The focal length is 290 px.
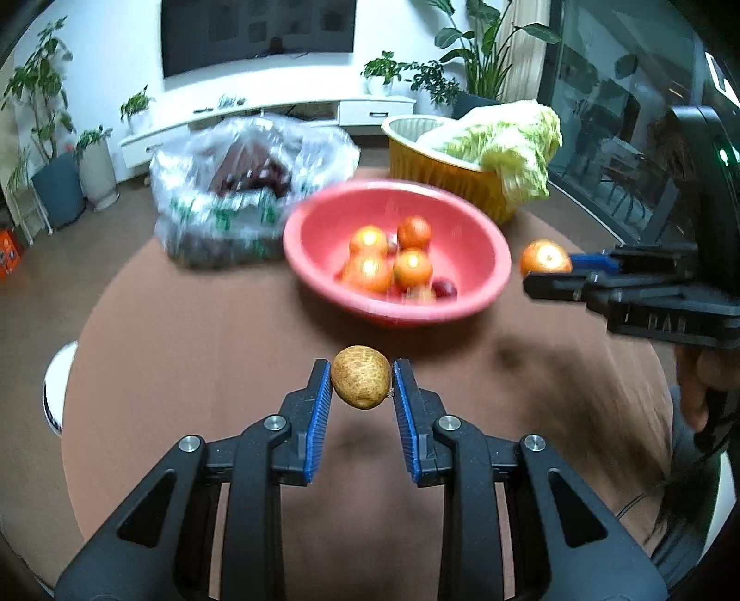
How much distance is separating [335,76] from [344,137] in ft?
6.201

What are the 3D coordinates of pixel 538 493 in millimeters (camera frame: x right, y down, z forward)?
(41, 45, 45)

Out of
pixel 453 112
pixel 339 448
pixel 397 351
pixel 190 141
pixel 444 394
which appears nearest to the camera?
pixel 339 448

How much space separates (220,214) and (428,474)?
9.61 inches

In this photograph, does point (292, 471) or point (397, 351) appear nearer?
point (292, 471)

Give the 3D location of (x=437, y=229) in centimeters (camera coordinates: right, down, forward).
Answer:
(8.3, -7.5, 29.9)

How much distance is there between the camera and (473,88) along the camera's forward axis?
1.594 meters

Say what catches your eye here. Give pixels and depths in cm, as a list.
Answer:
- small brown fruit (360, 377): 11.0 cm
- brown table (185, 370): 19.2 cm

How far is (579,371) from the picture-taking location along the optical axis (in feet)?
0.674

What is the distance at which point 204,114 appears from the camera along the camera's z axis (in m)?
1.326

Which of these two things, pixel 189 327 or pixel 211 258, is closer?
pixel 189 327

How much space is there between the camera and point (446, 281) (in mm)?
252

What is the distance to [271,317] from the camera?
0.236m

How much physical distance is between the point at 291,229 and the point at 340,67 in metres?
2.073

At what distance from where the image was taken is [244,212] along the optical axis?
22.8 cm

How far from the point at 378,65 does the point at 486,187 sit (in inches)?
70.63

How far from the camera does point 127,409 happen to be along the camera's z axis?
15.8 centimetres

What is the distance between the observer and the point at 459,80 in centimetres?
165.4
